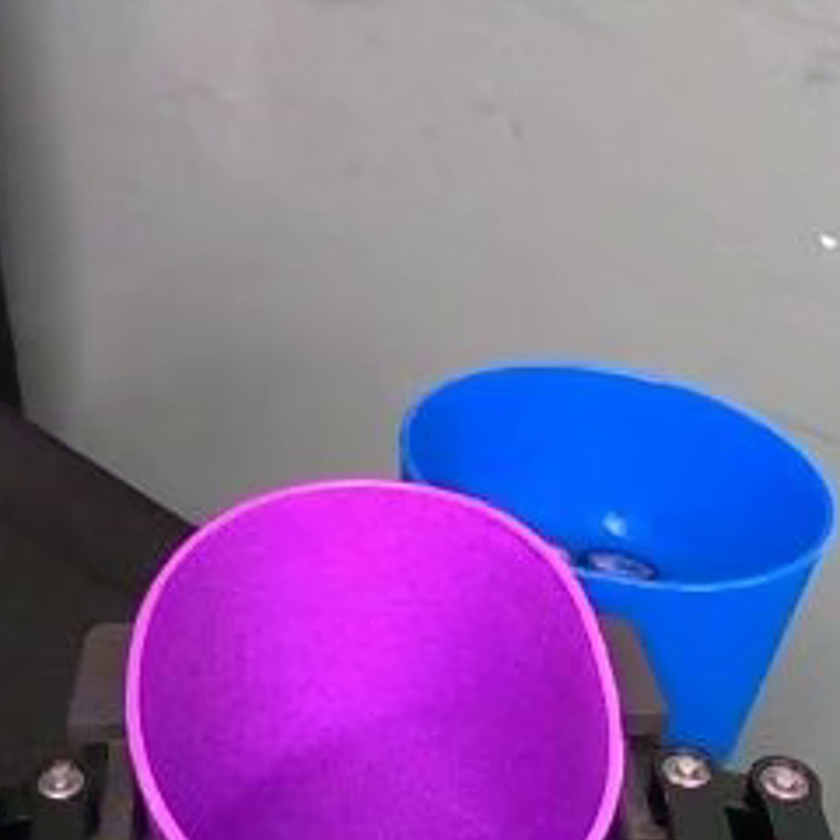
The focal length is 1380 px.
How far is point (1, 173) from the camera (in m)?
1.03
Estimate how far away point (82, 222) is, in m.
0.97
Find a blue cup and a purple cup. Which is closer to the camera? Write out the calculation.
Blue cup: pixel (694, 523), depth: about 28.7 cm
Purple cup: pixel (414, 610), depth: about 15.9 cm
Depths: 15.9 < 28.7
Closer to the camera: purple cup
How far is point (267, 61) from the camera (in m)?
0.78
